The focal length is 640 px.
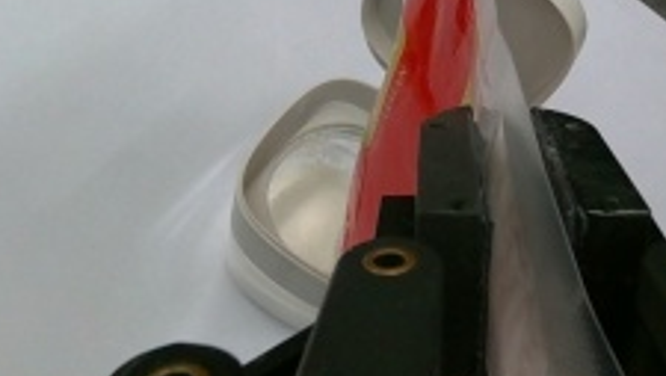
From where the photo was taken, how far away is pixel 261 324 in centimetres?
31.1

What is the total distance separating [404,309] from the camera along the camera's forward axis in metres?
0.067

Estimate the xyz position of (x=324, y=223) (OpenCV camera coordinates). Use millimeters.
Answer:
(-3, 18, 334)

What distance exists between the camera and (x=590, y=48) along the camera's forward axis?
392 millimetres

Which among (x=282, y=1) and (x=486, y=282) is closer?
(x=486, y=282)

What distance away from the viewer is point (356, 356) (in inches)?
2.43

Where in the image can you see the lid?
(522, 22)

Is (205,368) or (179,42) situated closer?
(205,368)

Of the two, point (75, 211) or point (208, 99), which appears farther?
point (208, 99)

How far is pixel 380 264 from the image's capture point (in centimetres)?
7.6

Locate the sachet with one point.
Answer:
(442, 48)

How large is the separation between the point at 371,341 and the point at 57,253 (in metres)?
0.275

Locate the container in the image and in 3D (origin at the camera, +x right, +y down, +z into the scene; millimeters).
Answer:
(291, 199), at (-19, 6, 334)

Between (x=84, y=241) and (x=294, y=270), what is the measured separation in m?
0.132

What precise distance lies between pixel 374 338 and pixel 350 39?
1.058ft

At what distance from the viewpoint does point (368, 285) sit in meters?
0.071

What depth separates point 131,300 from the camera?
1.006 ft

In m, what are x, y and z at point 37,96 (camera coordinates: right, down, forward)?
(-0.139, -0.045, 0.332)

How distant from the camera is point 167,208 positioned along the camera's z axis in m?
0.323

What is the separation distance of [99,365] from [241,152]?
0.376 feet
